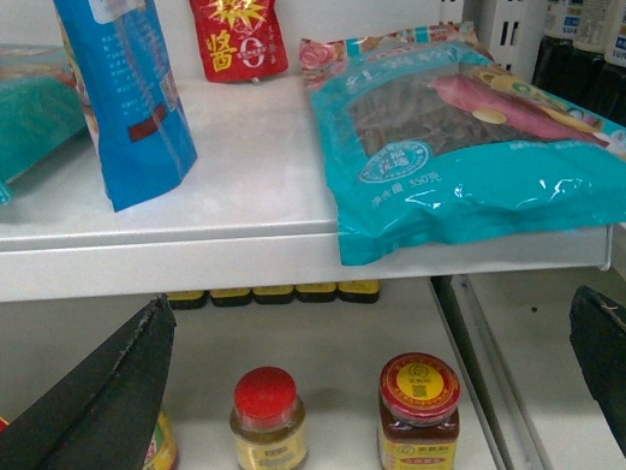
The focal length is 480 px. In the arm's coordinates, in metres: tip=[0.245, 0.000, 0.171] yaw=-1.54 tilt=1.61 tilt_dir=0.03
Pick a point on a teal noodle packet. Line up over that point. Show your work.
Teal noodle packet: at (447, 150)
Going straight down, the gripper lands: below the picture
Offset right in the picture: about 0.062 m
Offset up in the picture: about 0.179 m
Picture right, in the arm's axes = (cos(yaw), sin(yaw)) = (cos(-1.54), sin(-1.54)) = (0.031, -1.000)
Picture up, in the arm's axes = (-sin(yaw), cos(yaw)) = (1.000, 0.031)
Move = offset right * picture right + offset up * picture up = 0.062 * (0.031, -1.000) + 0.179 * (1.000, 0.031) = (0.181, -0.056) m
Target = tip + move = (0.245, 0.000) + (0.181, -0.056) = (0.426, -0.056) m
Distance to move = sqrt(0.181^2 + (-0.056)^2) = 0.189 m
Already lined up (within 0.02 m)? 0.189 >= 0.02, so no
